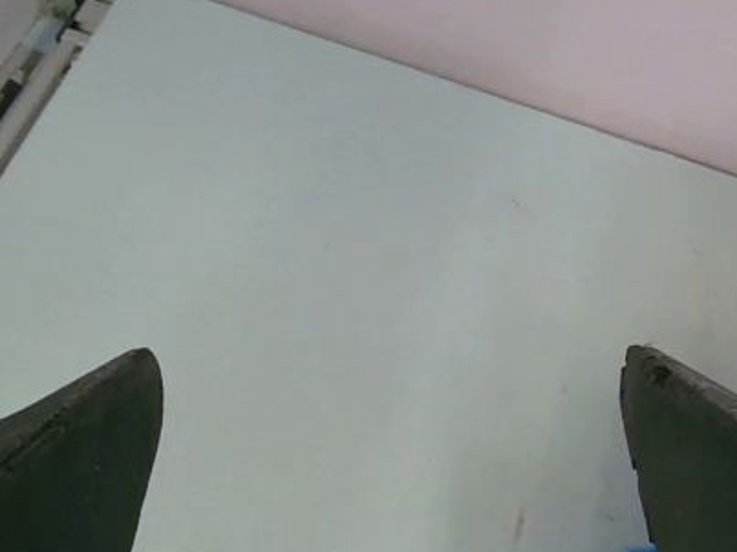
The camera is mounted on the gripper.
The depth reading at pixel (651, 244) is 18.9 in.
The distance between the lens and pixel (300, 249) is 17.4 in.
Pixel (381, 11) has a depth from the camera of 19.5 in.
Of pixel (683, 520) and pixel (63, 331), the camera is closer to pixel (683, 520).
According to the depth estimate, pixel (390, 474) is 15.3 in from the camera.
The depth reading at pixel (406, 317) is 17.0 in.
